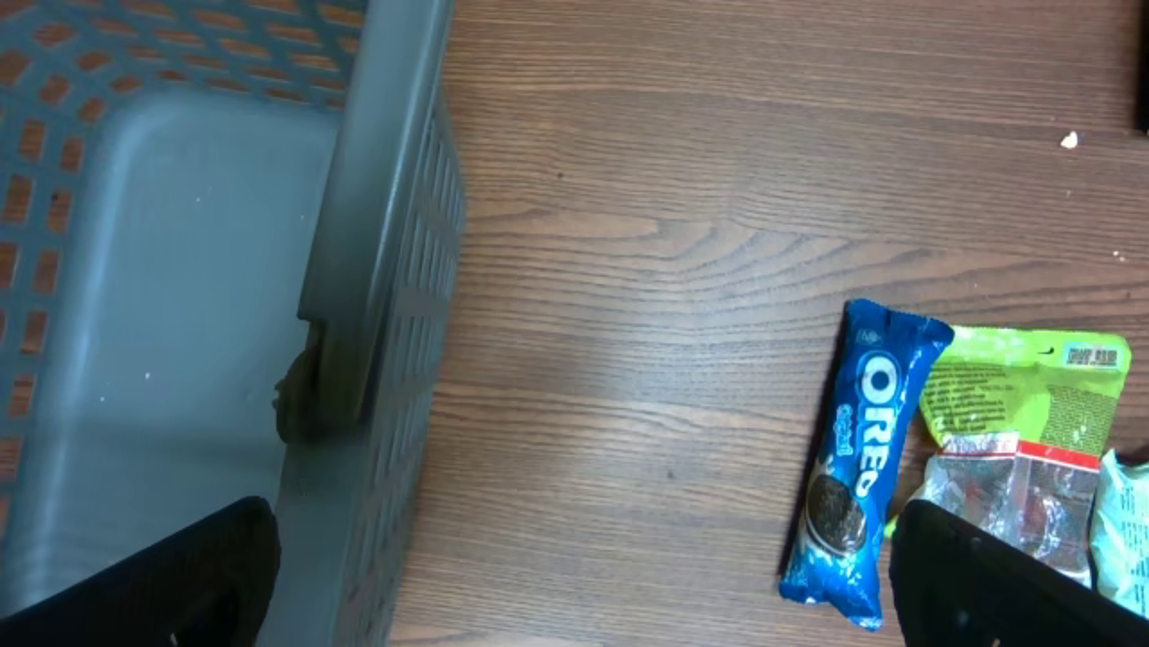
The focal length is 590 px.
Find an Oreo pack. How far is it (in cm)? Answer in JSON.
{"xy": [894, 340], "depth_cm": 36.4}
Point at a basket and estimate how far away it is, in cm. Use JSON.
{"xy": [234, 216], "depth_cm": 38.2}
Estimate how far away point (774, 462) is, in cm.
39.2
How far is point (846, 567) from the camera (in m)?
0.355
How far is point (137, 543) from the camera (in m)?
0.374
